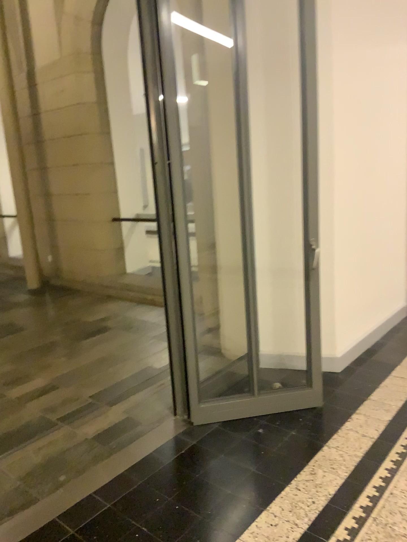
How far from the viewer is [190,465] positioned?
7.75ft

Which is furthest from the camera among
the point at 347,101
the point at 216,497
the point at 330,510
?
the point at 347,101

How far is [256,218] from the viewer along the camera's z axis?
280cm

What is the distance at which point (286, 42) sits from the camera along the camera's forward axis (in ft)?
9.64

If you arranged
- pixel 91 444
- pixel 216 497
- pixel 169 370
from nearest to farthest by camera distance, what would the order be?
pixel 216 497 < pixel 91 444 < pixel 169 370

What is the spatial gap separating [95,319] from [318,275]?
2918 mm

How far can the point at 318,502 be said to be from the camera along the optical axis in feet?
6.72

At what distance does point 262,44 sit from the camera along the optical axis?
2.90m

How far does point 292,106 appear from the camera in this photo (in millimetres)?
3051

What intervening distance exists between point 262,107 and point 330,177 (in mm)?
635

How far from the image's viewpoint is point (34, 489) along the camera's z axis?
2.26 m

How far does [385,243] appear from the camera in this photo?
3.94 m

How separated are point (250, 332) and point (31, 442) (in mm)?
1446

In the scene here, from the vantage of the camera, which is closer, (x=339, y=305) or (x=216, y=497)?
(x=216, y=497)

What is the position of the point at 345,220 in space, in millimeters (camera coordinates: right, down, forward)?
(1045, -328, 3318)

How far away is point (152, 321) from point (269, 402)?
2.13 meters

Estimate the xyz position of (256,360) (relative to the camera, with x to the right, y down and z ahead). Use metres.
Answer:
(0.34, 0.59, 2.83)

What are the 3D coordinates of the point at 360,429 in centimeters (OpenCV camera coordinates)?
(89, 93, 256)

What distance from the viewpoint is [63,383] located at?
11.3ft

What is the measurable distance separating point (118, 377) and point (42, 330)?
5.54 feet

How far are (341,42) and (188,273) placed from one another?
6.89 feet

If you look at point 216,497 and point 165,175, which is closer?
point 216,497
